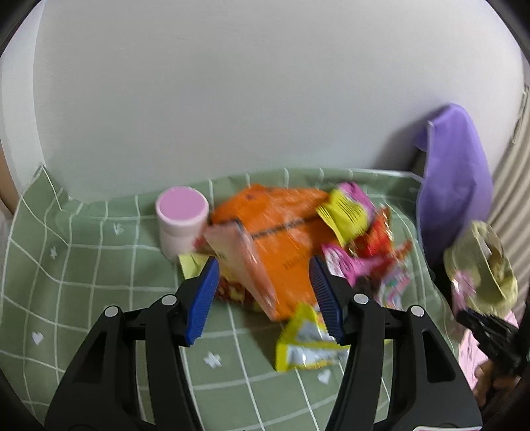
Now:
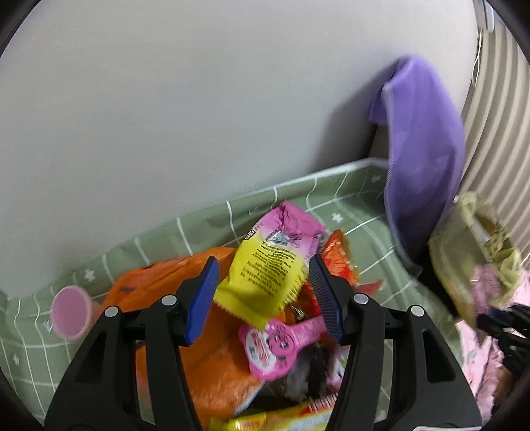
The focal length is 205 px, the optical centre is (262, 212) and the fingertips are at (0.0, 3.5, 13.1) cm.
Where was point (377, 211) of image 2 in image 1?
[410, 216]
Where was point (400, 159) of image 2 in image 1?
[432, 179]
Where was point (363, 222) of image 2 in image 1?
[400, 217]
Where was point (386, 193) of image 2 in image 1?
[418, 203]
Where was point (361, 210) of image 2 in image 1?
[400, 210]
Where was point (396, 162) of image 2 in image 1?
[428, 180]
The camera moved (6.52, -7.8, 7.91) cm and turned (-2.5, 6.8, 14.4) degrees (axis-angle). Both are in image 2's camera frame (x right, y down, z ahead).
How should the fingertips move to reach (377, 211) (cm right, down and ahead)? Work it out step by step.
In image 1: (410, 216)
Lens distortion: too large to triangulate
Estimated depth: about 27.1 cm
Right of the camera: about 17.2 cm
Down from the camera: about -0.2 cm
From the fingertips = (right, down, depth) - fingertips = (17.2, -0.2, 27.1) - (0.0, 3.5, 13.1) = (17.2, -3.7, 14.0) cm
Would the fingertips close on that exact spot? no
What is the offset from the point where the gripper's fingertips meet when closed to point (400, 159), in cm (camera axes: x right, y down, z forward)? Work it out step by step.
In image 1: (432, 179)
Lens distortion: too large to triangulate
Estimated depth: about 24.8 cm
Right of the camera: about 20.9 cm
Down from the camera: about -8.1 cm
From the fingertips = (right, down, depth) - fingertips = (20.9, -8.1, 24.8) - (0.0, 3.5, 13.1) = (20.9, -11.6, 11.7) cm
Would the fingertips close on that exact spot? no
